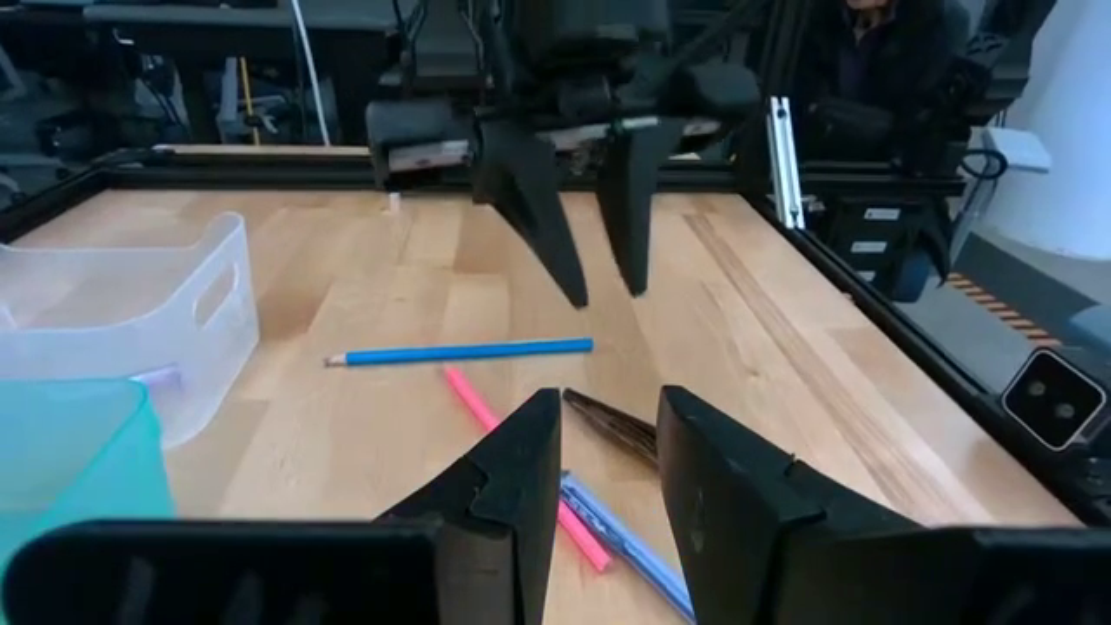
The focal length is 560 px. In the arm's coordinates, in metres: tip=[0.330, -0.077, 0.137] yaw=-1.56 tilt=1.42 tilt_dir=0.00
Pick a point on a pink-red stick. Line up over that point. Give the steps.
Pink-red stick: at (584, 539)
Going straight down, the gripper lands: below the image
Error right in the image ≈ 0.007 m
Error up in the image ≈ 0.083 m
Image right, in the arm's axes = (cos(yaw), sin(yaw)) = (cos(-1.56), sin(-1.56)) = (0.011, -1.000)
Image up, in the arm's axes = (-sin(yaw), cos(yaw)) = (1.000, 0.011)
Move = error right × image right + error up × image up = 0.007 × (0.011, -1.000) + 0.083 × (1.000, 0.011) = (0.083, -0.006) m
Goal = tip + move = (0.330, -0.077) + (0.083, -0.006) = (0.413, -0.083) m
Distance to move = √(0.083² + (-0.006)²) = 0.083 m
Lined up to begin with (within 0.02 m)? 0.083 ≥ 0.02, so no
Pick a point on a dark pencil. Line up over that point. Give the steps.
Dark pencil: at (622, 427)
Going straight down, the gripper lands: below the image
Error right in the image ≈ 0.031 m
Error up in the image ≈ 0.156 m
Image right, in the arm's axes = (cos(yaw), sin(yaw)) = (cos(-1.56), sin(-1.56)) = (0.011, -1.000)
Image up, in the arm's axes = (-sin(yaw), cos(yaw)) = (1.000, 0.011)
Move = error right × image right + error up × image up = 0.031 × (0.011, -1.000) + 0.156 × (1.000, 0.011) = (0.156, -0.029) m
Goal = tip + move = (0.330, -0.077) + (0.156, -0.029) = (0.486, -0.106) m
Distance to move = √(0.156² + (-0.029)²) = 0.159 m
Lined up to begin with (within 0.02 m)? 0.159 ≥ 0.02, so no
